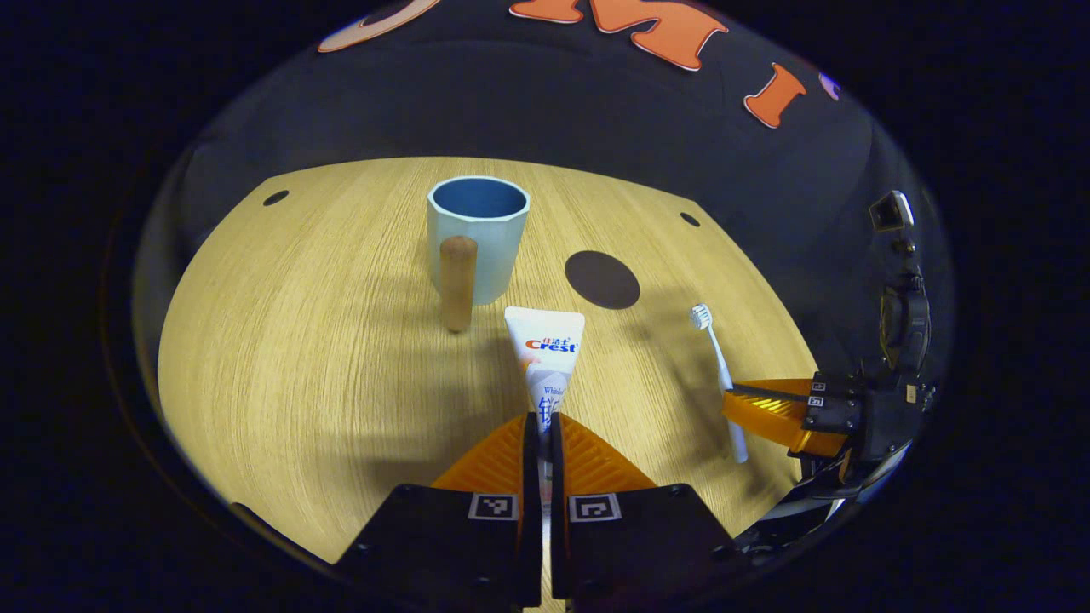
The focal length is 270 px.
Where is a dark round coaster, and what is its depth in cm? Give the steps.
Position in the image: (603, 279)
Endpoints: (566, 261), (638, 297)
Size in pixels = sqrt((638 - 566)^2 + (297 - 261)^2) = 80 px
True size: about 10.7 cm
Depth = focal length * true size / size in pixels = 270 * 10.7 / 80 = 36.1 cm
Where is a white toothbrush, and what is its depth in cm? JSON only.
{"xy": [739, 441], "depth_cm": 20.5}
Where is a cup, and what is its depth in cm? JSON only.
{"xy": [479, 205], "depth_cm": 23.9}
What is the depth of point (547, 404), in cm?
14.0
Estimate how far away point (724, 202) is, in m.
0.658
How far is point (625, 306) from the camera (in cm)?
32.1
